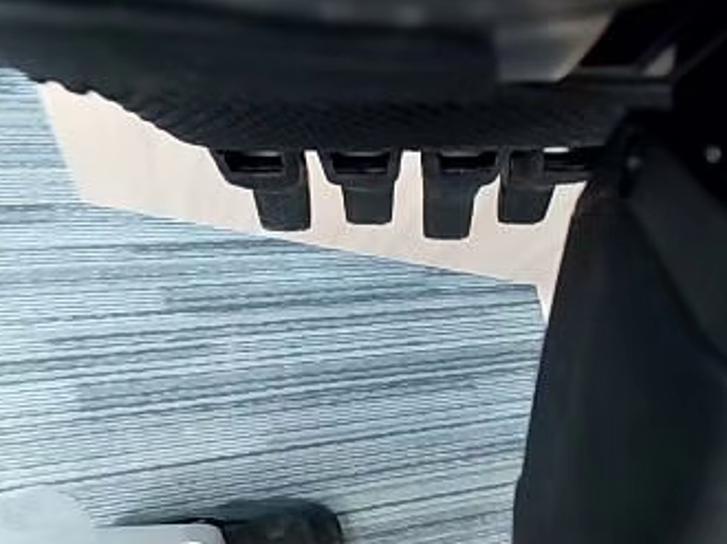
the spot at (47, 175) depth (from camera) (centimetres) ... 62.3
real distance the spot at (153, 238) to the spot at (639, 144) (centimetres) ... 61.4
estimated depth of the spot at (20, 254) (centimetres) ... 59.9
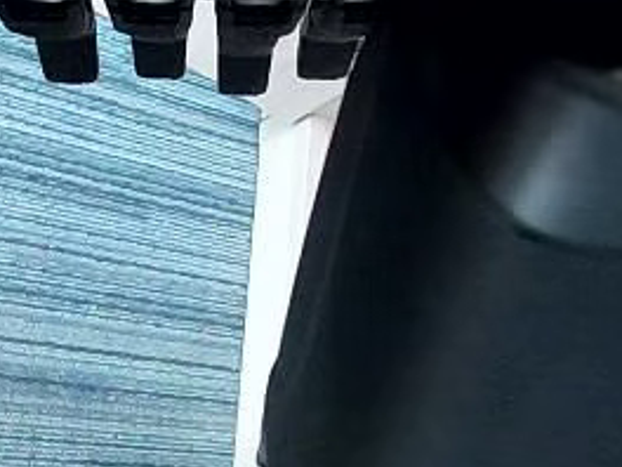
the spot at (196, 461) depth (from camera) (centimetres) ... 51.3
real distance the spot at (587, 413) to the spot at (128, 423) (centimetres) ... 47.4
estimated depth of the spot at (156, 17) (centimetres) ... 11.4
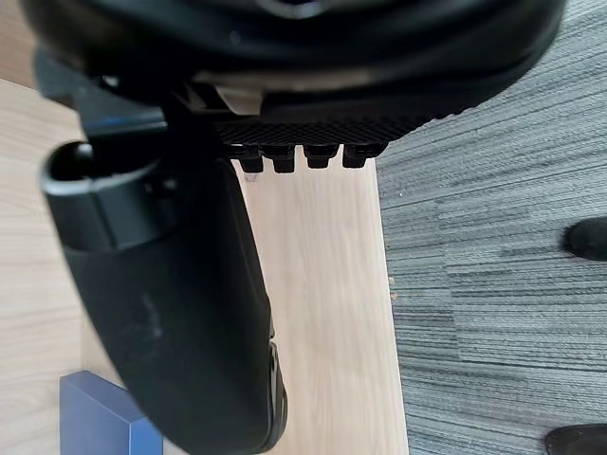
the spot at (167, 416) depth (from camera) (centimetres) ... 6.4
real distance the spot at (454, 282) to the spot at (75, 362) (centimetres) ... 67.9
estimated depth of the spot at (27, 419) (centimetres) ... 39.6
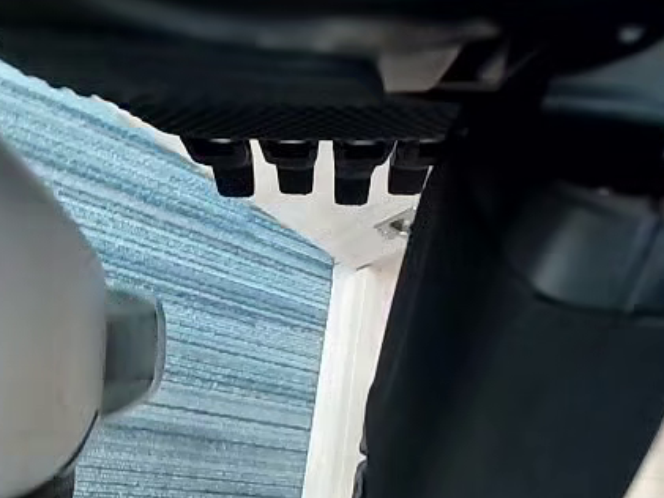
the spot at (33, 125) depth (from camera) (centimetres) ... 47.1
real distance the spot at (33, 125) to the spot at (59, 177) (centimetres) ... 5.6
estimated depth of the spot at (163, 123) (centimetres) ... 7.8
